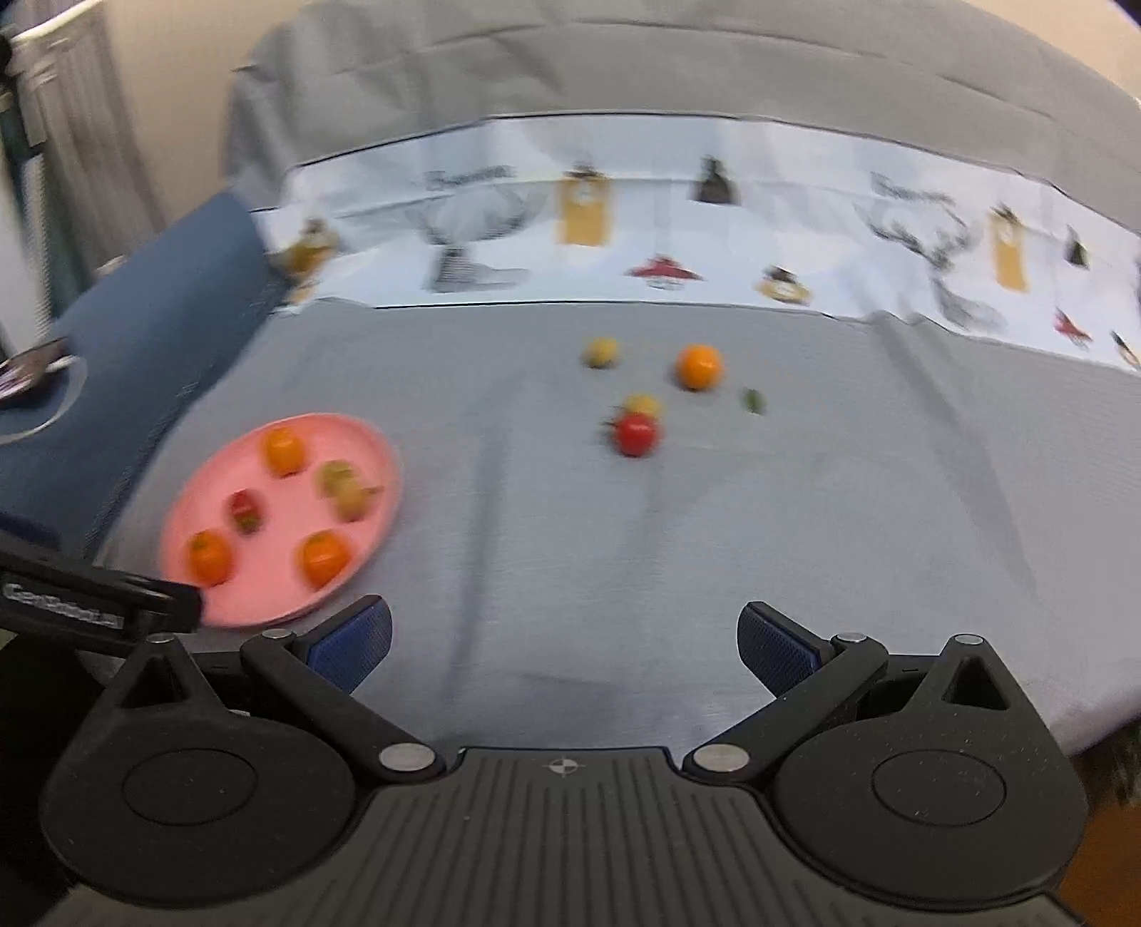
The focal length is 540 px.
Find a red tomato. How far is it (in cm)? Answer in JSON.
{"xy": [635, 433], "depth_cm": 38.3}
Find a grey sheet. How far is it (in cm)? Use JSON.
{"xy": [925, 484], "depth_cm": 34.6}
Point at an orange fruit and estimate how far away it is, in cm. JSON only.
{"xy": [699, 365], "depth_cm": 42.8}
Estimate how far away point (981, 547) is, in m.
0.30
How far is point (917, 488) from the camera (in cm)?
34.5
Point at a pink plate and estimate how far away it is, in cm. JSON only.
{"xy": [267, 590], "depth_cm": 32.3}
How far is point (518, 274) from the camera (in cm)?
59.7
